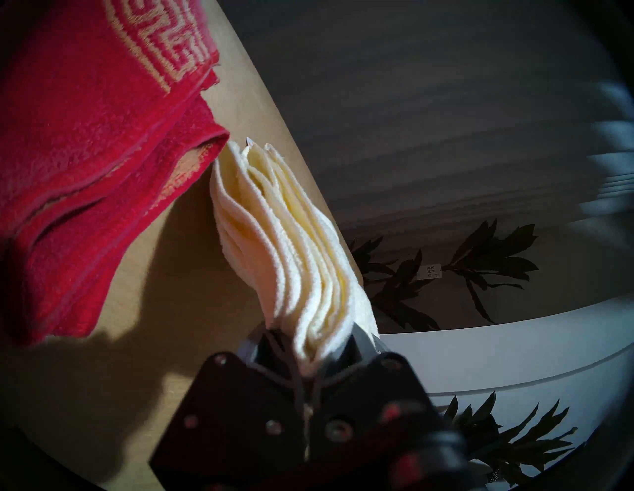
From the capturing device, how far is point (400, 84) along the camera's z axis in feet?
2.460

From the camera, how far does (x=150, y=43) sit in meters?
0.085

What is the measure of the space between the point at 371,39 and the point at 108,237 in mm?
878

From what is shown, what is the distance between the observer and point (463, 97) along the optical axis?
752 mm

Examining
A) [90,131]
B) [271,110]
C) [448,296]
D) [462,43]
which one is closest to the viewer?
[90,131]

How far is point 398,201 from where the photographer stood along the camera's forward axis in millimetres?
1185

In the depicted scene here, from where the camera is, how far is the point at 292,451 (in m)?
0.048

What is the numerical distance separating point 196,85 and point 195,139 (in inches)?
1.29

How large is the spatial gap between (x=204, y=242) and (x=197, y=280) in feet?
0.096

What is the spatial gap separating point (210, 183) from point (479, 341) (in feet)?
3.109

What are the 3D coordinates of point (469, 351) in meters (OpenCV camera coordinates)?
(0.527, 0.360, 0.739)

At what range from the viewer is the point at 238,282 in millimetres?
207

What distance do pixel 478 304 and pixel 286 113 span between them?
1.278 m

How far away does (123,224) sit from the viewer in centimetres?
8.4

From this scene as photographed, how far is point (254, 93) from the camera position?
0.282m

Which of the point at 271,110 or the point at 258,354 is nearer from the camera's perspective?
the point at 258,354

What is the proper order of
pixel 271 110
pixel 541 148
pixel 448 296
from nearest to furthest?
1. pixel 271 110
2. pixel 541 148
3. pixel 448 296

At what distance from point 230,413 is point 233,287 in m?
0.149

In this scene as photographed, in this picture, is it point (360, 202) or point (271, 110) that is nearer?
point (271, 110)

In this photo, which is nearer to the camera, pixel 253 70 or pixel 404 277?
pixel 253 70

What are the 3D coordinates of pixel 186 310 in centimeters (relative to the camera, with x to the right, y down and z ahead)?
(-8.3, 4.4, 15.2)

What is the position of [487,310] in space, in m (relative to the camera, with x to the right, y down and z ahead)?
(0.914, 0.348, 1.152)

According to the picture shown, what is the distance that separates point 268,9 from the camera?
588 millimetres
